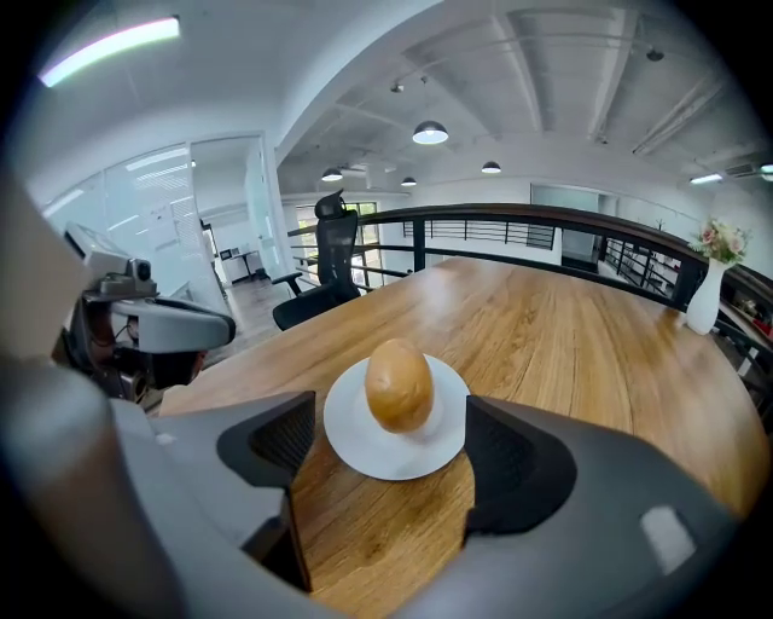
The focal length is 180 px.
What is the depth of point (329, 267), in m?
1.294
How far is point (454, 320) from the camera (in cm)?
31.8
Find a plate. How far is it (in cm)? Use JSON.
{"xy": [382, 455], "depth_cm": 13.1}
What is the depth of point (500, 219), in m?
0.656
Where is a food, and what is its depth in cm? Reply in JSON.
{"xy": [399, 379], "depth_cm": 13.5}
